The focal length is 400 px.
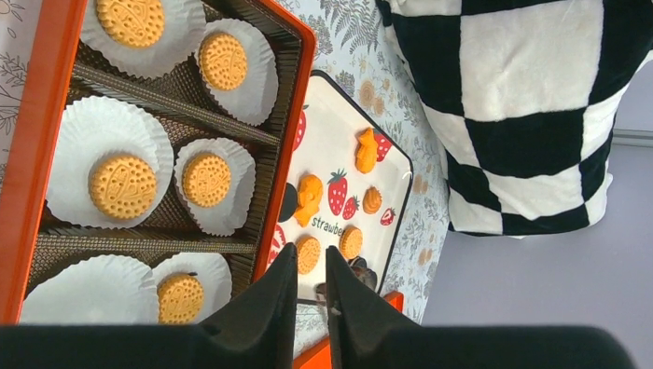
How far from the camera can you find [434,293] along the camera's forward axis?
100.3 centimetres

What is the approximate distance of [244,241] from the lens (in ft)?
1.227

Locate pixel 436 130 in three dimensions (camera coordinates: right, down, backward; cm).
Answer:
(18.8, -9.2, -69.6)

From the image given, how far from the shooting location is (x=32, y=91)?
0.240 metres

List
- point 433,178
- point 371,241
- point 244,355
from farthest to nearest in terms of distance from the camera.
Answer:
point 433,178 → point 371,241 → point 244,355

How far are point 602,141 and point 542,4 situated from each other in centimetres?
28.5

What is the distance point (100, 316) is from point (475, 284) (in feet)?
2.813

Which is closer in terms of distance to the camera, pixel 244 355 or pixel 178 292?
pixel 244 355

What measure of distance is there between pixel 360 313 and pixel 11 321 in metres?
0.230

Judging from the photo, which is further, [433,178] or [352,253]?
[433,178]

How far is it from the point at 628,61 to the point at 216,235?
1.695ft

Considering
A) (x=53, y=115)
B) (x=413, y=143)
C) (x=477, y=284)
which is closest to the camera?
(x=53, y=115)

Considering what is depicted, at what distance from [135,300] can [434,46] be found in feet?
1.558

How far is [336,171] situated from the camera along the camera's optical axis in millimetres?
543

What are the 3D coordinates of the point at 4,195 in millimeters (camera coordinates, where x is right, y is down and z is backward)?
(-201, 7, -243)

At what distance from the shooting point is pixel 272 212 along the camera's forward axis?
1.249ft

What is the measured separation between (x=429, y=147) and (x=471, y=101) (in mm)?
229

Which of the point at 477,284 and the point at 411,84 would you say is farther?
the point at 477,284

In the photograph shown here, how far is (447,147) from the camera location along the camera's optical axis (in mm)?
717

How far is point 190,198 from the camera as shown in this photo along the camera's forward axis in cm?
34.6

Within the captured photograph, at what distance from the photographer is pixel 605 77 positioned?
50.2 centimetres

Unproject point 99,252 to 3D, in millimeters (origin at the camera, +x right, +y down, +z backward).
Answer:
(-168, 50, -290)

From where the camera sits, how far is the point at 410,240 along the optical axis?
795mm
